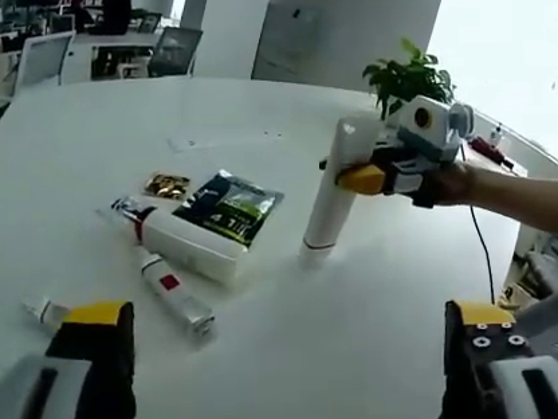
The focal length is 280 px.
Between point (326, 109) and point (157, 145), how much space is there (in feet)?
2.285

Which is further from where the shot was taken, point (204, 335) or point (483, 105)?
point (483, 105)

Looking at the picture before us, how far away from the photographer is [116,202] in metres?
0.352

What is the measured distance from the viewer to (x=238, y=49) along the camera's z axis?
265.7 centimetres

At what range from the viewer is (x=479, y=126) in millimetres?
1836

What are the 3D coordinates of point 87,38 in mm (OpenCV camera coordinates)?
(-1830, -1513, 1828)

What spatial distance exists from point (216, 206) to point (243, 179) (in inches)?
3.72

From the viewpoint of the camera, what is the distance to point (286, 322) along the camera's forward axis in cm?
27.4

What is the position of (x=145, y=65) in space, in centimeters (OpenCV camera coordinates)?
(-110.3, -112.7, 189.0)

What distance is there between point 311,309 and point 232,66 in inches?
118.46

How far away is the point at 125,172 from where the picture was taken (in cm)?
41.3

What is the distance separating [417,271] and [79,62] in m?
2.351

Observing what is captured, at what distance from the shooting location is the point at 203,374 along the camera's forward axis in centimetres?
21.1

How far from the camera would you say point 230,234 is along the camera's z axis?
0.359 m

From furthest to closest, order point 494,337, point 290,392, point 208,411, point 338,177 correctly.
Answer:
point 338,177
point 290,392
point 208,411
point 494,337

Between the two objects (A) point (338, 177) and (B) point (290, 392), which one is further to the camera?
(A) point (338, 177)

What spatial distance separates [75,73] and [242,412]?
7.608 ft

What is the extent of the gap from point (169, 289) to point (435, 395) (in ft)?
0.946

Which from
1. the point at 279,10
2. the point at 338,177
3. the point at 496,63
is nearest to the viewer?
the point at 338,177

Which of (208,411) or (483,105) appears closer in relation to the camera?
(208,411)

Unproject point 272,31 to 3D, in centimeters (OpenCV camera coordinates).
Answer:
(-10.3, -230.8, 318.0)

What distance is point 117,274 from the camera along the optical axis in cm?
26.6

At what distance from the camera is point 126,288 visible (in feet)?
0.846
